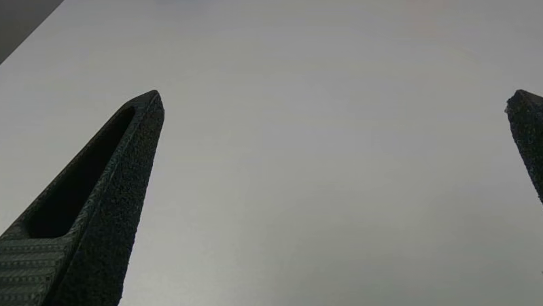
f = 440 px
> What distance is there between the spot at pixel <256, 126> and the spot at pixel <189, 50>, in centimeters?
Roughly 12.5 cm.
> So how far is the spot at pixel <337, 62> from the spot at pixel <115, 203>, in centimeters?
Roughly 29.7 cm.
> Tell which is farther away: the spot at pixel <189, 50> or the spot at pixel <298, 136>.
The spot at pixel <189, 50>.
> Is it more than 10 cm from the camera to the spot at pixel <498, 227>?
Yes.
> How far is the spot at pixel <115, 203> from me, looking through this camera, in centimeters?
Roughly 9.3 cm.
